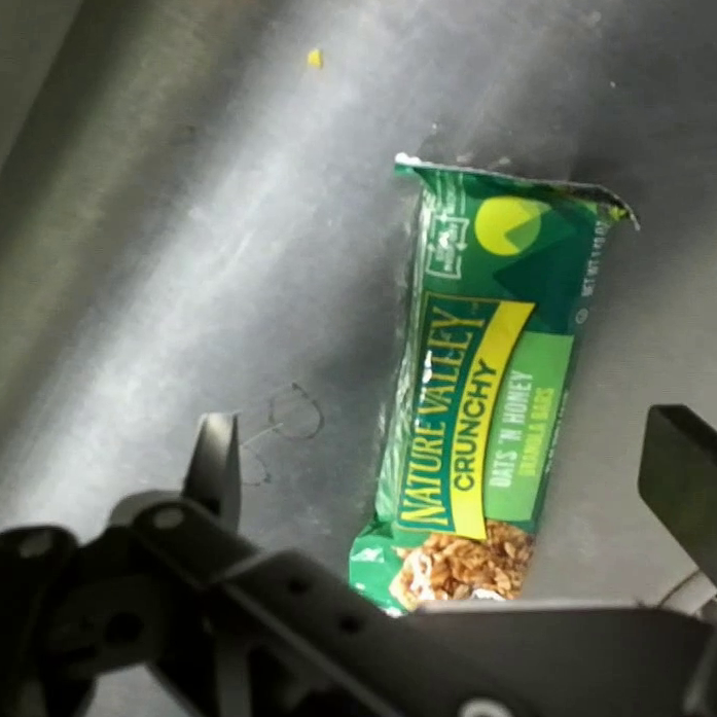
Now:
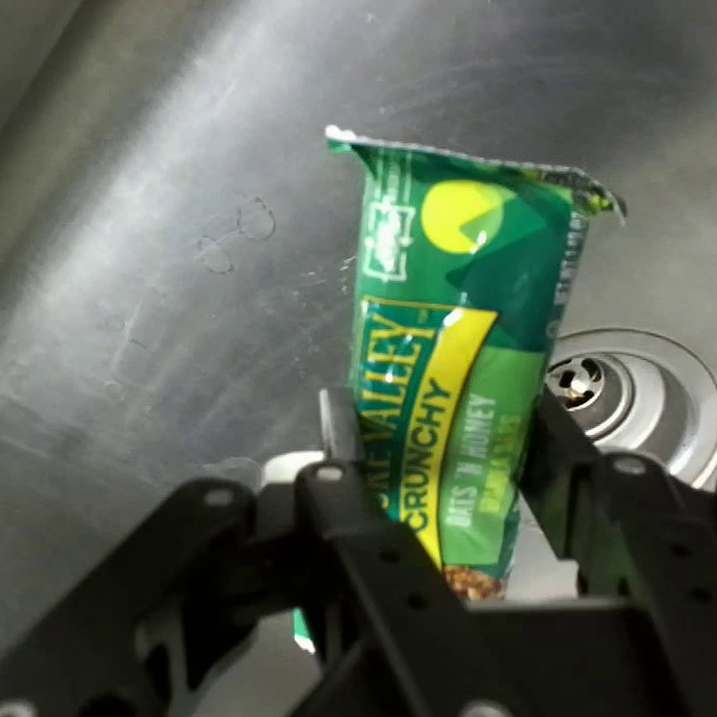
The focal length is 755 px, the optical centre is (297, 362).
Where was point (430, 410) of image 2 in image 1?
moved
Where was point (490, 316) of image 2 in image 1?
moved
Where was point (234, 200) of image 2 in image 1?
[261, 389]
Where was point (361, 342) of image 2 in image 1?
moved
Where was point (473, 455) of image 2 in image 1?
moved
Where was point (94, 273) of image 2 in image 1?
[80, 495]
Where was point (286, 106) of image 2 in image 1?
[324, 259]
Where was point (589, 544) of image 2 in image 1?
on the gripper
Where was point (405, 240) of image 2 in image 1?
moved
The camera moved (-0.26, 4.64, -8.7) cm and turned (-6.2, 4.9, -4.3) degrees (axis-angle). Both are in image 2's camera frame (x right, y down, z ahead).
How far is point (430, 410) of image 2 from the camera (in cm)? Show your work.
Match in image 1: it moved, so can't triangulate
Estimated depth: about 14.8 cm
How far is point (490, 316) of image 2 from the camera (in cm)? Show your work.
Match in image 1: it moved, so can't triangulate
Estimated depth: about 13.8 cm
